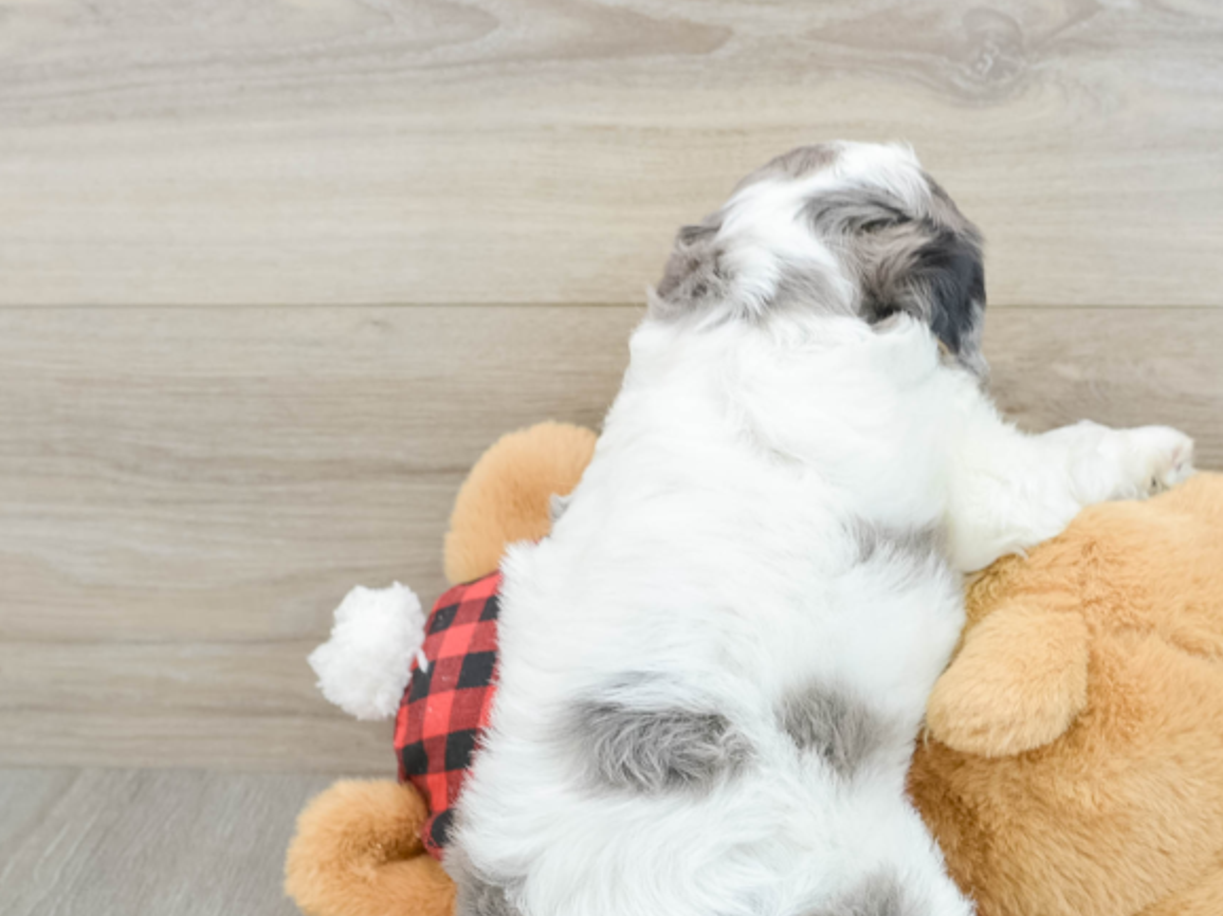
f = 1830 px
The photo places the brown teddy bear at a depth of 49.7 cm.
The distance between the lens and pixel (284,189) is 60.9 cm.
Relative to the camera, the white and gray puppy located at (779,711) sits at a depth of 45.6 cm.
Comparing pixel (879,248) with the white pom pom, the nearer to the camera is pixel (879,248).
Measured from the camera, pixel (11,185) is 61.8 cm away.
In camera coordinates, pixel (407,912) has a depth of 57.8 cm.
